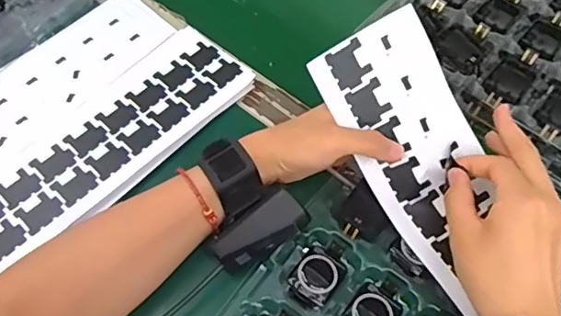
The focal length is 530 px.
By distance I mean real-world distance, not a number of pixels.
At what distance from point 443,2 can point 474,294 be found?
0.934 ft

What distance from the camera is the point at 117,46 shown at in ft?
1.655

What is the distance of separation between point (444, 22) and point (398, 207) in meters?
0.183

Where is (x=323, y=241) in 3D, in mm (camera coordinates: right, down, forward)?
(32, 61, 403)

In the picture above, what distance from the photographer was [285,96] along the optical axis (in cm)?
49.8

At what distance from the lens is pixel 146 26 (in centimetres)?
52.0

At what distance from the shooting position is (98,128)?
45.3cm

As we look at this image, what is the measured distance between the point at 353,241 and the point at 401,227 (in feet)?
0.126

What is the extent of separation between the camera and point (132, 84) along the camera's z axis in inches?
18.88

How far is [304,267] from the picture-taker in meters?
0.399

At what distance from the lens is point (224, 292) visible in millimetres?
403

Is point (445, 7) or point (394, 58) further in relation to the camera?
point (445, 7)

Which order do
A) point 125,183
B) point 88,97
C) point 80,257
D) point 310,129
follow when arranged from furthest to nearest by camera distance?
point 88,97
point 125,183
point 310,129
point 80,257

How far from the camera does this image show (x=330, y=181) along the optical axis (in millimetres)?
423

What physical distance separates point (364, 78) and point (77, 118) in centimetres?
24.9

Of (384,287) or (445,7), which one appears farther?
(445,7)

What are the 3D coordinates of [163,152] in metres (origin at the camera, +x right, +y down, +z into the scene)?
(-0.098, -0.004, 0.444)

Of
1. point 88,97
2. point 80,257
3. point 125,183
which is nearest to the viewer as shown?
point 80,257

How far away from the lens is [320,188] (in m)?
0.426

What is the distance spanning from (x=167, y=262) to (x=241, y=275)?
0.058 metres

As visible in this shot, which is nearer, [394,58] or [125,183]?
[394,58]

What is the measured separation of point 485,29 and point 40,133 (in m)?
0.401

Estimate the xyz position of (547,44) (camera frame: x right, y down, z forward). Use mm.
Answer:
(236, -101, 477)
